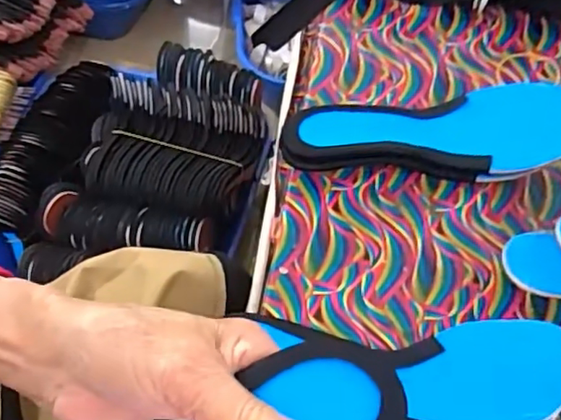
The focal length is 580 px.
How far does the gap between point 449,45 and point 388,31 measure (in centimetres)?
5.8

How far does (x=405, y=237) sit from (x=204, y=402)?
322 millimetres

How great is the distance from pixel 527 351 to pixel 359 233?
0.154 meters

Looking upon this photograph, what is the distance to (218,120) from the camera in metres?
1.073

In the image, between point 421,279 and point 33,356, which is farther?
point 421,279

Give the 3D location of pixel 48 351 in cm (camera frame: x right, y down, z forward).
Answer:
(-9.6, 5.8, 22.2)

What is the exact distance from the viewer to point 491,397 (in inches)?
14.60

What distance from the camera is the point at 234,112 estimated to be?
1.084 metres

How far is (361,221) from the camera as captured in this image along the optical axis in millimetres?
500

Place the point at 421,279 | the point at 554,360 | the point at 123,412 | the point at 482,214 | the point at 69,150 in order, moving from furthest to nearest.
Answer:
the point at 69,150 → the point at 482,214 → the point at 421,279 → the point at 554,360 → the point at 123,412

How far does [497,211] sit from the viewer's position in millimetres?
528

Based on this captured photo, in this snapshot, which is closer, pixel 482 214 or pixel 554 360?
pixel 554 360

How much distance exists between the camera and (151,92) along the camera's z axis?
1071 mm

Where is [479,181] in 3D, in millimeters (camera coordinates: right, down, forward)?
(153, -18, 529)

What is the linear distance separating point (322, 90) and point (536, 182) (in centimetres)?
19.4

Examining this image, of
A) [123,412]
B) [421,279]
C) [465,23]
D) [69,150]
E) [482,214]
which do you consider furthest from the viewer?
[69,150]

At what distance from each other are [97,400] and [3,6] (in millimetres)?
1174

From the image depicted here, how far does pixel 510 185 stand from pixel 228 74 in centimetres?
78.3

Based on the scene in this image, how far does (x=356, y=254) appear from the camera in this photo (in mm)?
480

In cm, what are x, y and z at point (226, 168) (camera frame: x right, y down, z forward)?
(-9.9, -6.9, 103.0)

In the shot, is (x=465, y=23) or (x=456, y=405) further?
(x=465, y=23)

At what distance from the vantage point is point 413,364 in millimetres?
408

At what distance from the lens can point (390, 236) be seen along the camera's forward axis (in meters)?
0.496
